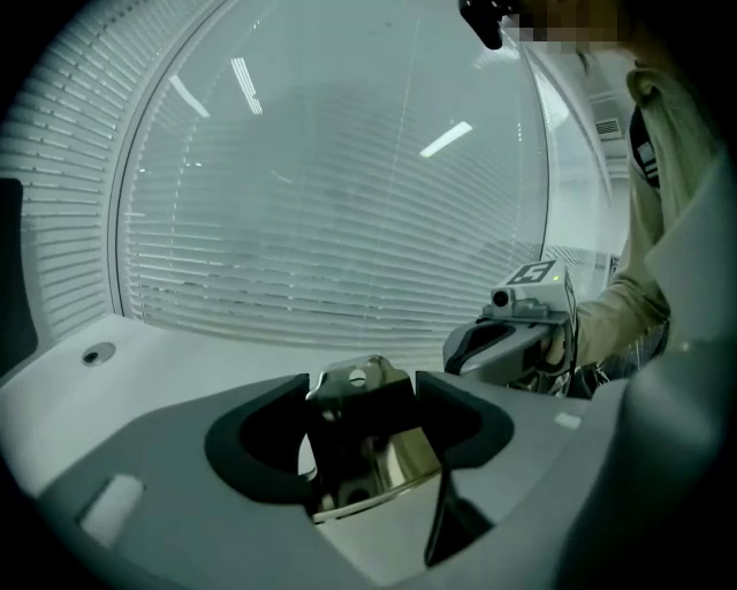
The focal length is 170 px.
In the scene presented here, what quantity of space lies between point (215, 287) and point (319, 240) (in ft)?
0.716

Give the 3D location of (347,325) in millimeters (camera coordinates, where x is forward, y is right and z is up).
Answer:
(352, -46, -65)

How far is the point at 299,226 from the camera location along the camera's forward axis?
0.280 m

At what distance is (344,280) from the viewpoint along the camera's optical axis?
1.074ft

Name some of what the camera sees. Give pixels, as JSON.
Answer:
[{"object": "white table", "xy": [173, 347]}]

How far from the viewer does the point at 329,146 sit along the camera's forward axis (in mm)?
252

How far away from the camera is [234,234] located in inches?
9.98

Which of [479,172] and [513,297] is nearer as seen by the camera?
[513,297]

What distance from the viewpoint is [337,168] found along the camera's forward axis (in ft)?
0.878

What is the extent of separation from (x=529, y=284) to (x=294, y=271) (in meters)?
0.340

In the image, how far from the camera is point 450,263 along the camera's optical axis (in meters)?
0.378

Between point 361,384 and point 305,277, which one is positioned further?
point 305,277

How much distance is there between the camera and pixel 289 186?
257 millimetres

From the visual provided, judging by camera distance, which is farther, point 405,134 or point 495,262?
point 495,262

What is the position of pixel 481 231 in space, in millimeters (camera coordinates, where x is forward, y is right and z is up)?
(377, 282, 158)

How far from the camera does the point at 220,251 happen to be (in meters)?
0.253

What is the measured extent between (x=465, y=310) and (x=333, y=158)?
0.461 m

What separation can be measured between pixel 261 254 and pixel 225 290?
10.3cm
